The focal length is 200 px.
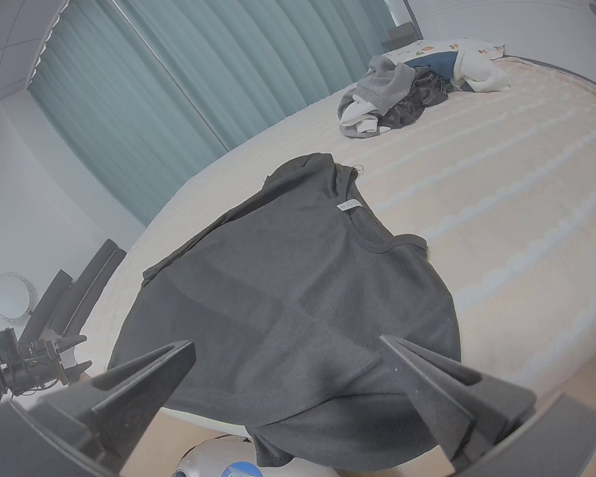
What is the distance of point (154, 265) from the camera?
48.9 cm

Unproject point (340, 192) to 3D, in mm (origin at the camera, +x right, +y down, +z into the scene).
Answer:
(65, -70, 297)

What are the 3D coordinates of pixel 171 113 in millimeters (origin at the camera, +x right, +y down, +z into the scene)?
(-1085, -1103, 1370)

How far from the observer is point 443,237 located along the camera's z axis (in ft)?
0.585

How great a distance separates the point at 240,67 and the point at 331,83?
698 mm

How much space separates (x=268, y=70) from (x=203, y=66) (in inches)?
20.05

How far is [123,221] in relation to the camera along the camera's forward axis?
1943 millimetres

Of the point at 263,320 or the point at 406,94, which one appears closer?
the point at 263,320

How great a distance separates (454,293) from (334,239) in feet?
0.461

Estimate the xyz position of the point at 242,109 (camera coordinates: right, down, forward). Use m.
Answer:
(-0.429, -1.051, 1.415)

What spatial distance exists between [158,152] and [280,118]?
1.238 m

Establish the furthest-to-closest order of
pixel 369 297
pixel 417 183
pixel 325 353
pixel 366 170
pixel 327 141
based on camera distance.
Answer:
1. pixel 327 141
2. pixel 366 170
3. pixel 417 183
4. pixel 369 297
5. pixel 325 353

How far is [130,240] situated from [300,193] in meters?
2.646

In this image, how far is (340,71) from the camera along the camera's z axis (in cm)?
123.0

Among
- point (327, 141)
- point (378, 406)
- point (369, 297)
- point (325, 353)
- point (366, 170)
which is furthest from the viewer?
point (327, 141)

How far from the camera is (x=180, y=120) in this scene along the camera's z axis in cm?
141.9

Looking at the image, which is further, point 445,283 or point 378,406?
point 445,283

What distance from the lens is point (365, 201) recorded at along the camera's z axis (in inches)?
10.62

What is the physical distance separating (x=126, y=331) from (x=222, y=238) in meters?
0.319

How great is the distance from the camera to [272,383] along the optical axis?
15.0cm

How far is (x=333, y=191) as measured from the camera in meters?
0.312

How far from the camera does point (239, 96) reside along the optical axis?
1341 millimetres
